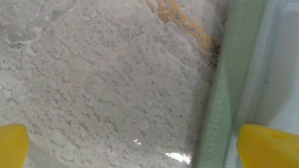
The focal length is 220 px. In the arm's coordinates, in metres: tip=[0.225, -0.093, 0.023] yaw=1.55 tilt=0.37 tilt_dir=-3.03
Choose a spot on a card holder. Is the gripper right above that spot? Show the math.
Card holder: pixel (226, 89)
Going straight down, the gripper lands at: (133, 125)
Offset right in the image ≈ 0.040 m
Offset up in the image ≈ 0.021 m
Image right, in the arm's axes = (cos(yaw), sin(yaw)) = (cos(1.55), sin(1.55)) = (0.021, 1.000)
Image up, in the arm's axes = (-sin(yaw), cos(yaw)) = (-1.000, 0.021)
Move = offset right · image right + offset up · image up = 0.040 · (0.021, 1.000) + 0.021 · (-1.000, 0.021) = (-0.020, 0.040) m
Target = tip + move = (0.225, -0.093) + (-0.020, 0.040) = (0.205, -0.053) m
Distance to move = √((-0.020)² + 0.040²) = 0.045 m
Lined up (within 0.02 m)? 0.045 ≥ 0.02, so no
